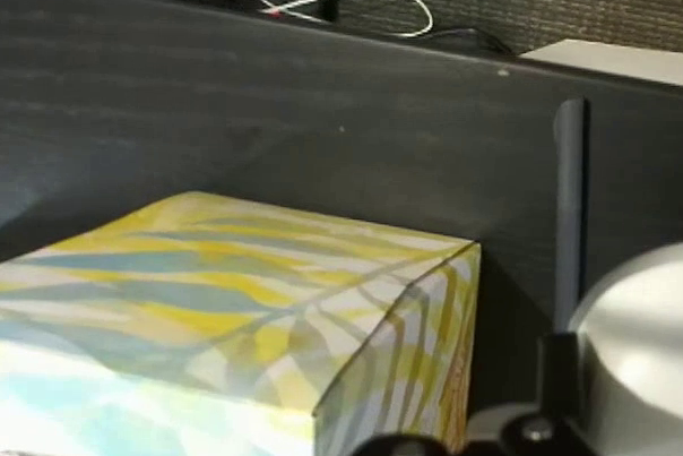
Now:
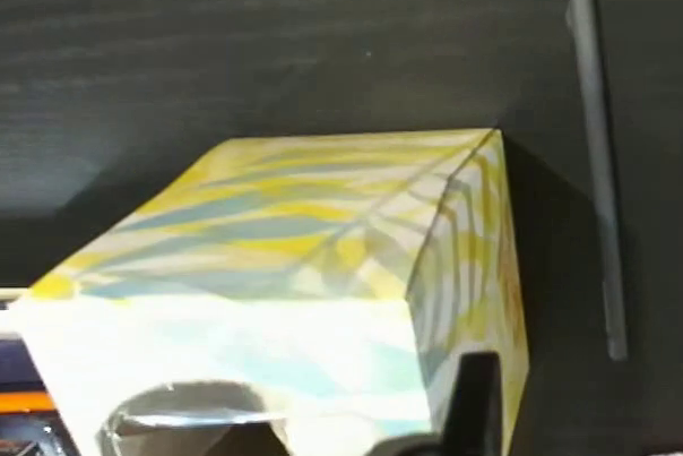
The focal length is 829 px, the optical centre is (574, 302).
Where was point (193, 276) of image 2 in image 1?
[76, 334]
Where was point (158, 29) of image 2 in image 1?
[137, 69]
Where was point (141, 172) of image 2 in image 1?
[84, 212]
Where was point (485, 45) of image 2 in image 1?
[477, 147]
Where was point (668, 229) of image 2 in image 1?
hidden
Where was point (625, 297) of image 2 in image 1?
hidden
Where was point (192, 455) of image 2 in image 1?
out of view
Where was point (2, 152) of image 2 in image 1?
out of view
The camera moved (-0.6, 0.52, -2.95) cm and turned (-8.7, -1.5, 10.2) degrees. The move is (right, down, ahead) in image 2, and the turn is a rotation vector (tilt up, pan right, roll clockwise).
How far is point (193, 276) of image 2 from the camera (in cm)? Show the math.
Same point in image 1: (76, 334)
Lens distortion: small
Without the rotation = (76, 334) rotated by (8.7, 1.5, -10.2) degrees = (108, 293)
Parallax in x = 108 - 193 = -85 px
Pixels from centre = 108 - 574 = -466 px
Depth = (focal length * move right - pixels from centre * move ahead) / parallax = (829 * (-0.6) - (-466) * (-2.95)) / (-85) = (-497.4 - 1374.7) / (-85) = -1872.1 / (-85) = 22.0 cm
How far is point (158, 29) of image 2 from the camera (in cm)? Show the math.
Same point in image 1: (137, 69)
Lens distortion: small
Without the rotation = (137, 69) rotated by (8.7, 1.5, -10.2) degrees = (97, 16)
Parallax in x = 97 - 158 = -61 px
Pixels from centre = 97 - 574 = -477 px
Depth = (focal length * move right - pixels from centre * move ahead) / parallax = (829 * (-0.6) - (-477) * (-2.95)) / (-61) = (-497.4 - 1407.15) / (-61) = -1904.55 / (-61) = 31.2 cm
